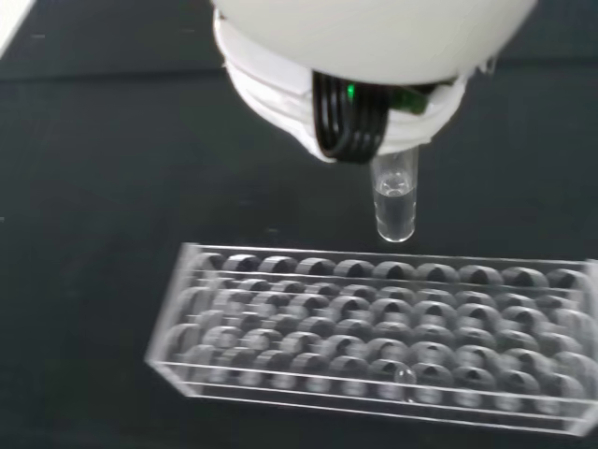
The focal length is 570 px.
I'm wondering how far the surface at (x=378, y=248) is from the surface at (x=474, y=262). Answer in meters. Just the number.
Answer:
0.068
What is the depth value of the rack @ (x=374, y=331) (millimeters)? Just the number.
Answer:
386
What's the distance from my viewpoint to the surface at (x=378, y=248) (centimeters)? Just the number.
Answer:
42.3
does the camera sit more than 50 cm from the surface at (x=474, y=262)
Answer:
nope
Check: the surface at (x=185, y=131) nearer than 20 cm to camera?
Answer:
nope
